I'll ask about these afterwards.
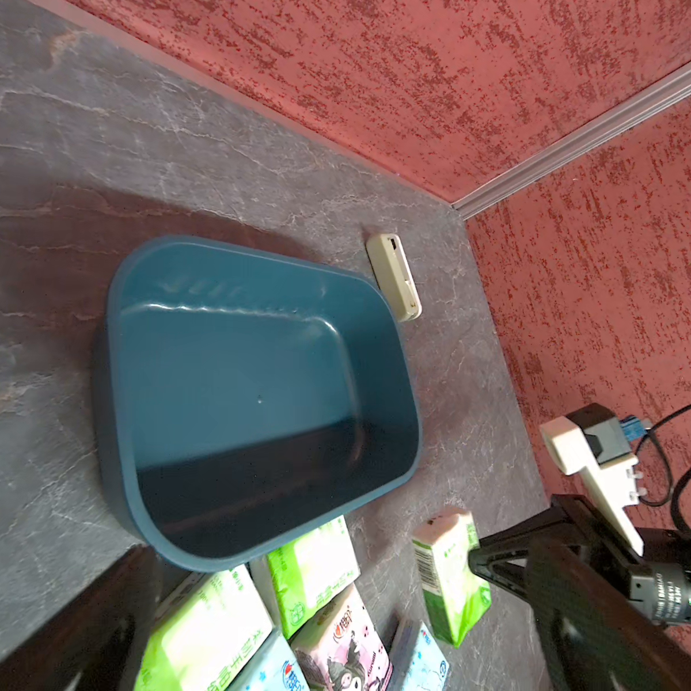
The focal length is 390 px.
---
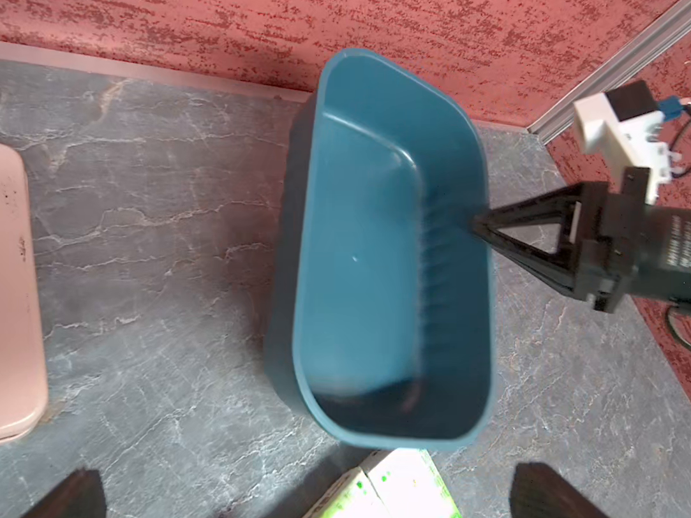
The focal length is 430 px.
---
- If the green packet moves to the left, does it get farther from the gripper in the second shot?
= No
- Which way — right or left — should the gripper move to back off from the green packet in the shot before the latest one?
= left
